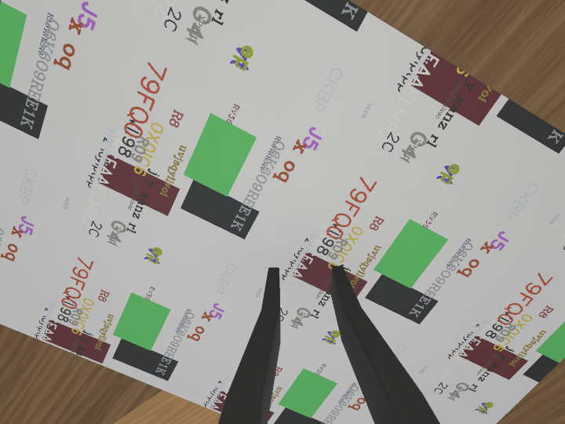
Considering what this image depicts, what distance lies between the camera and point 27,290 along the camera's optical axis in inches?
7.06

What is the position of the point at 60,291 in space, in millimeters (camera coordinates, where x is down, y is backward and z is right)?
(40, -179, -111)

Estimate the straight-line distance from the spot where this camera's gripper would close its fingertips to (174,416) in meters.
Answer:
0.122

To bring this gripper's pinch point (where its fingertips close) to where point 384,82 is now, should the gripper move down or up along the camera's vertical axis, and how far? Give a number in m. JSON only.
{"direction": "up", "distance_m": 0.082}

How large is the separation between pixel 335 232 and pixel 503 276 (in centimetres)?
8.3

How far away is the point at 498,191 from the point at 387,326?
0.082m

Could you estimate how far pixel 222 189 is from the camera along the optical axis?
158mm

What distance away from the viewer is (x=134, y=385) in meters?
0.200

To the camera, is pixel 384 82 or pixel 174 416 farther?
pixel 174 416

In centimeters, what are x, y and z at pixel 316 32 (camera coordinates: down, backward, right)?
(-6.8, -13.5, 1.3)

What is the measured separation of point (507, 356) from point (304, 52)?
179mm

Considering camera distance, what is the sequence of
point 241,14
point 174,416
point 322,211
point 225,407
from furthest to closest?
point 174,416 > point 322,211 > point 241,14 > point 225,407

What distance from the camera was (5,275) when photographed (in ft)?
0.580

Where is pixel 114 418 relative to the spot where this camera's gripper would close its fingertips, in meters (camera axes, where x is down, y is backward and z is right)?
(0.089, -0.050, -0.108)

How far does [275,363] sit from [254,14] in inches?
4.98

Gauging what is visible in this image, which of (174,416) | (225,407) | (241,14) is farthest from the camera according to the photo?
(174,416)

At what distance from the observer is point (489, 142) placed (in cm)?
14.8

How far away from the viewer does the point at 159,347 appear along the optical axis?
0.622 feet

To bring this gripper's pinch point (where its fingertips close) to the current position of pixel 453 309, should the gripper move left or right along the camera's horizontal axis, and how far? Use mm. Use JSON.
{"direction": "right", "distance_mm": 73}

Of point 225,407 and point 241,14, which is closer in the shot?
point 225,407

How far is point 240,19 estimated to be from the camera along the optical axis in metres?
0.134

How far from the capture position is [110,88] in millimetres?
144

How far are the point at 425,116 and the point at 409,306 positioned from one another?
3.57 inches

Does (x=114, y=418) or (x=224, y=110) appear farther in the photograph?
(x=114, y=418)

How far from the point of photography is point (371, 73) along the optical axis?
0.458ft

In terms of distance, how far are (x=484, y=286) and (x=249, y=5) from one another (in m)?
0.160

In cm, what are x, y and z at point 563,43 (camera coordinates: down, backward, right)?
(-6.3, -13.5, 10.5)
